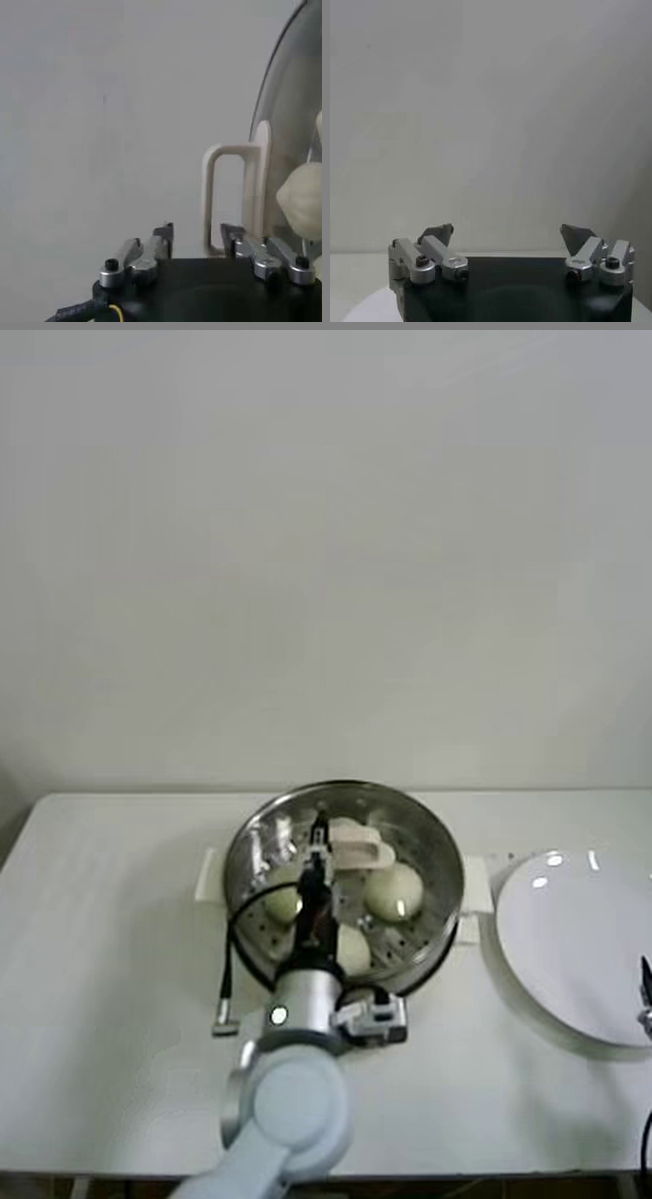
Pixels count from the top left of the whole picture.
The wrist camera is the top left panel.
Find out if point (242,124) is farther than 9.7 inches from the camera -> yep
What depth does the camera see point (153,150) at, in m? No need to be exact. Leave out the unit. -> 0.56
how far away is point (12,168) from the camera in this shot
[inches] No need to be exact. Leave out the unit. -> 22
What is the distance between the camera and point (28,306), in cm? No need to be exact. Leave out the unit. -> 58
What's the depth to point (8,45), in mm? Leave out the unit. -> 568
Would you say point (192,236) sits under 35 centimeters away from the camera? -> nope
